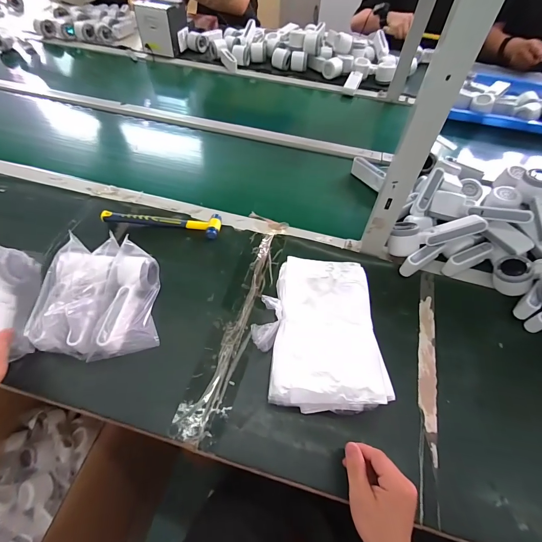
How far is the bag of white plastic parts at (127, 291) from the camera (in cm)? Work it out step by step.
Edge pixels: (126, 236), (92, 361)
True size ~ 21.5 cm
Size in the image = sqrt((126 - 92)**2 + (361 - 236)**2) = 130 px
Focal length ~ 320 px
Depth = focal length * true size / size in the image = 320 * 21.5 / 130 = 52.9 cm
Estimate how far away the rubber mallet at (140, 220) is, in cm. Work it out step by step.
Edge pixels: (100, 219), (221, 223)
True size ~ 25.2 cm
Size in the image = sqrt((221 - 100)**2 + (223 - 219)**2) = 121 px
Depth = focal length * true size / size in the image = 320 * 25.2 / 121 = 66.6 cm
